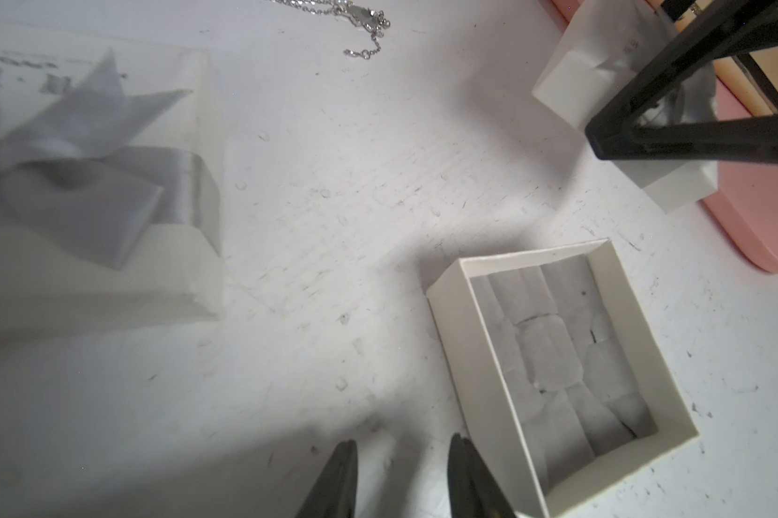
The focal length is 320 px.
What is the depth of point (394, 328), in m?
0.121
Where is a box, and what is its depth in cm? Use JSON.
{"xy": [487, 410], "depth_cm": 10.1}
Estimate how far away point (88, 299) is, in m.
0.071
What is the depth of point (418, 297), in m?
0.128
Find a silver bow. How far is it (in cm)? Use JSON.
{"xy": [60, 178], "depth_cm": 6.8}
